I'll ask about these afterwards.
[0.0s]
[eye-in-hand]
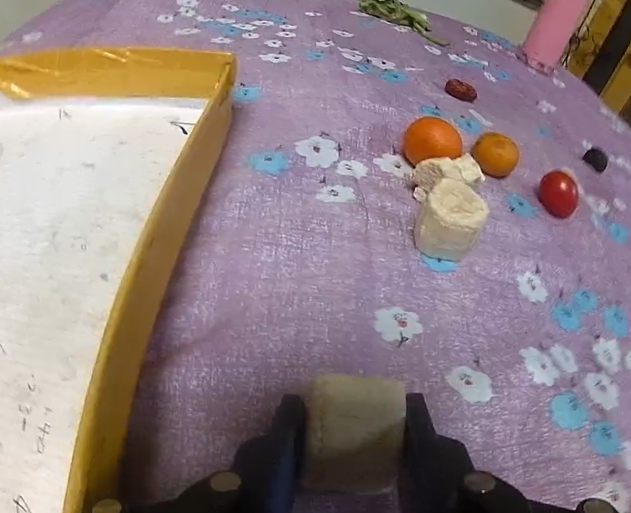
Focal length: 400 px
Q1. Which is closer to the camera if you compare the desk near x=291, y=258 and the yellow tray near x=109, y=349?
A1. I'd say the yellow tray.

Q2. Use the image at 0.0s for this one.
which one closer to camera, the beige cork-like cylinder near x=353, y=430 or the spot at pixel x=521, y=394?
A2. The closer one is the beige cork-like cylinder near x=353, y=430.

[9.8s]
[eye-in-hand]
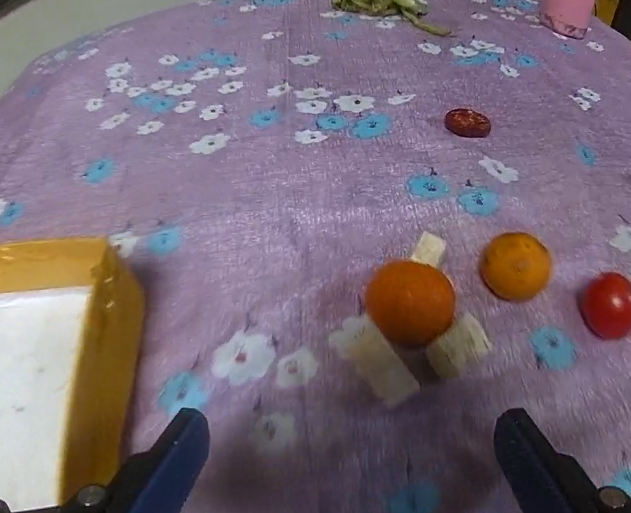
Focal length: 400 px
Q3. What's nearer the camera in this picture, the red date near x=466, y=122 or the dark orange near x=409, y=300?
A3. It looks like the dark orange is nearer.

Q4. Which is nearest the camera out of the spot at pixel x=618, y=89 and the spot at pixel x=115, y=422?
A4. Looks like the spot at pixel x=115, y=422.

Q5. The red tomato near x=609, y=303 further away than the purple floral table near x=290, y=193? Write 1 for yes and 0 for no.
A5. 0

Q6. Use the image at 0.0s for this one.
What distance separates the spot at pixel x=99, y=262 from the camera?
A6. Its depth is about 148 mm.

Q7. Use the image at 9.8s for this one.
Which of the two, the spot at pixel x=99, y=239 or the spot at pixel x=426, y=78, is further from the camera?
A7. The spot at pixel x=426, y=78, it's more distant.

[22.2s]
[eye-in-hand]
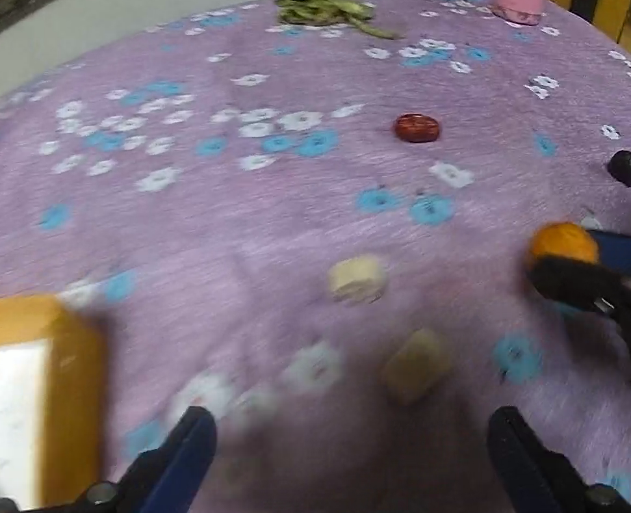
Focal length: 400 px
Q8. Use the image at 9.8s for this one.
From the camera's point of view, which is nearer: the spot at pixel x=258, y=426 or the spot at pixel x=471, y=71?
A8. The spot at pixel x=258, y=426, by the look of it.

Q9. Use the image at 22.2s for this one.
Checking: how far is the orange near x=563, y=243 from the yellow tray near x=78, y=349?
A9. The distance is about 202 mm.

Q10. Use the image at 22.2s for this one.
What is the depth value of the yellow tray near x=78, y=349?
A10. Approximately 144 mm.

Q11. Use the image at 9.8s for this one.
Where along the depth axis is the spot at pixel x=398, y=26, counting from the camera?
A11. I'd say 355 mm.

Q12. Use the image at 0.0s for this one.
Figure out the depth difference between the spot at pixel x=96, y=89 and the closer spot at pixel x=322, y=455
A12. by 118 mm

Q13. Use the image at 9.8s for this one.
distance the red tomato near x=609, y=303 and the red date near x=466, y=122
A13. Close to 142 mm.

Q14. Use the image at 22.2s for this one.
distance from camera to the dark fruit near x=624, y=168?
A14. It's roughly 203 mm from the lens.

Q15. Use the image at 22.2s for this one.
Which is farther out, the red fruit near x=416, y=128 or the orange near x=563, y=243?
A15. The red fruit, I'd say.

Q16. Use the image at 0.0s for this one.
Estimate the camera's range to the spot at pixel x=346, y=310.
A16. Its depth is about 154 mm.

